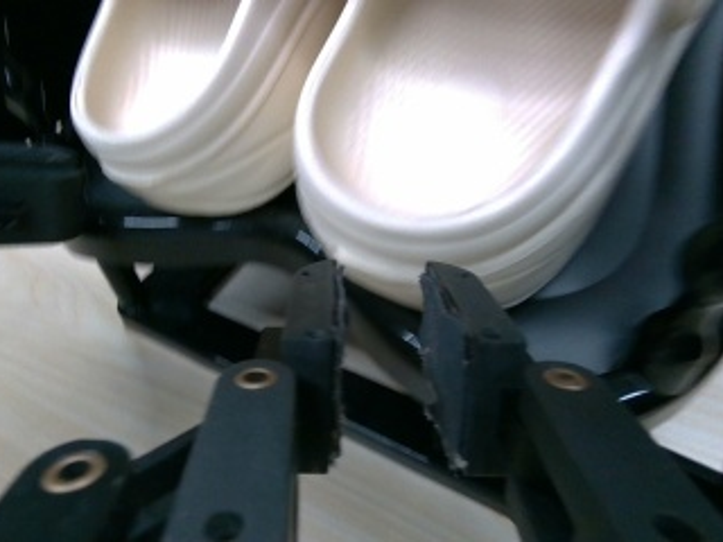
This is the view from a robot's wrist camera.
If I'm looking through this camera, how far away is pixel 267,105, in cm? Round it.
roughly 16 cm
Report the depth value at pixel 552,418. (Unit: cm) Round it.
roughly 6 cm
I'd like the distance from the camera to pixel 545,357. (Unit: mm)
roughly 139 mm
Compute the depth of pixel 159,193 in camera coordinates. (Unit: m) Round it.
roughly 0.17 m
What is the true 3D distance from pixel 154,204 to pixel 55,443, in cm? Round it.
roughly 15 cm
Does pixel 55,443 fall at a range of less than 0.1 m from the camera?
nope
